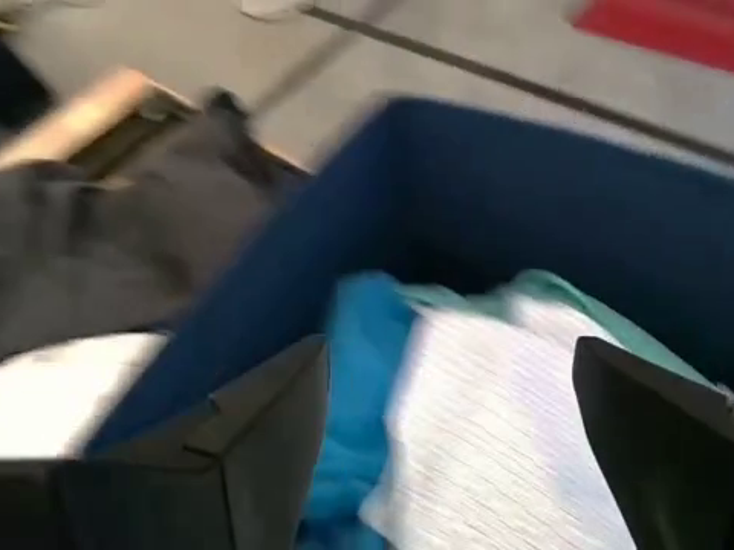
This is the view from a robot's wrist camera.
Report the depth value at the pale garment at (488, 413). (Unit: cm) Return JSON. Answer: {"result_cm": 24.2}
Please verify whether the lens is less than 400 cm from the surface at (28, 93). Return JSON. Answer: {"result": true}
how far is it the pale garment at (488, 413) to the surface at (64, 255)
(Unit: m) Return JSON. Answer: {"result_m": 0.475}
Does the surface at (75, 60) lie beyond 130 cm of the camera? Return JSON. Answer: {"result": true}
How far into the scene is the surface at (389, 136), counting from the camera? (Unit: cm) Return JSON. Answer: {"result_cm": 33.3}
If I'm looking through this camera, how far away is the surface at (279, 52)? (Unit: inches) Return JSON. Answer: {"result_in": 87.9}
